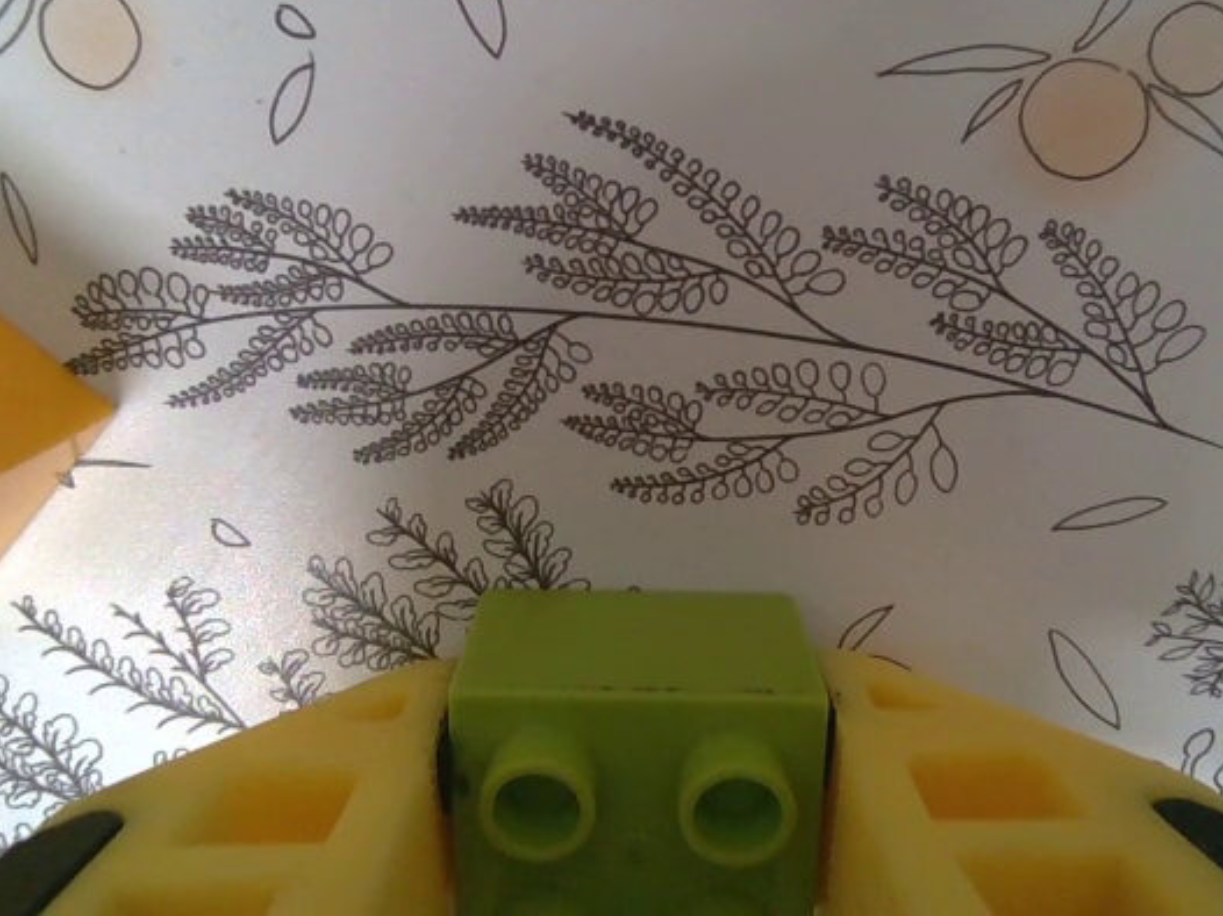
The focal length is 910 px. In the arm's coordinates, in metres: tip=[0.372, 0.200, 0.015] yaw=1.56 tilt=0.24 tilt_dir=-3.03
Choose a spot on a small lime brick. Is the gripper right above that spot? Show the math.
Small lime brick: pixel (638, 719)
Going straight down, the gripper lands at: (632, 703)
Error right in the picture ≈ 0.001 m
Error up in the picture ≈ 0.008 m
Picture right, in the arm's axes = (cos(yaw), sin(yaw)) = (cos(1.56), sin(1.56)) = (0.011, 1.000)
Picture up, in the arm's axes = (-sin(yaw), cos(yaw)) = (-1.000, 0.011)
Move = error right × picture right + error up × picture up = 0.001 × (0.011, 1.000) + 0.008 × (-1.000, 0.011) = (-0.008, 0.001) m
New position = tip + move = (0.372, 0.200) + (-0.008, 0.001) = (0.364, 0.201) m
Length of the move = √((-0.008)² + 0.001²) = 0.008 m
Lined up (within 0.02 m)? 0.008 < 0.02, so yes
